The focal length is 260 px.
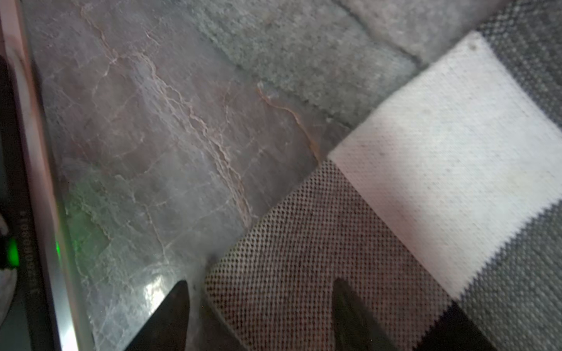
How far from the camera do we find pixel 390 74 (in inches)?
4.49

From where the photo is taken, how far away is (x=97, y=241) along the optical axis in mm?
111

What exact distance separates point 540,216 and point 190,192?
139mm

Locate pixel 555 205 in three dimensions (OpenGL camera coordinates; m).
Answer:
(0.100, -0.010, -0.107)

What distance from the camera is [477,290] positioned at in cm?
11.3

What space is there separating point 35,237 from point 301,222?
0.116 m

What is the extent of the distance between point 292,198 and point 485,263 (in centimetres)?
7.7

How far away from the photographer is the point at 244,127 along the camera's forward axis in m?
0.128

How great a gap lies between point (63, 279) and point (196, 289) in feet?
0.185

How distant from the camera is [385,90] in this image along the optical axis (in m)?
0.116

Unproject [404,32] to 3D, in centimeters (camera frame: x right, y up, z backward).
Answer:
(5.0, 5.5, -10.7)

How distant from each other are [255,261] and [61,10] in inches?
6.34

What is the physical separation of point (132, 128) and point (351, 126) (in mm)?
109

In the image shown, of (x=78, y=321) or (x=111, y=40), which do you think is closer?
(x=78, y=321)

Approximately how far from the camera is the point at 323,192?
120 millimetres

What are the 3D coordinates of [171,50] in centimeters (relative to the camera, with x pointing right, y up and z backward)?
(-5.9, 6.2, -12.9)

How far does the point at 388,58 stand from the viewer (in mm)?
112

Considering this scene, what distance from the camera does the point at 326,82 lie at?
0.125m

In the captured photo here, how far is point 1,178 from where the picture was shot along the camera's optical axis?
0.335ft
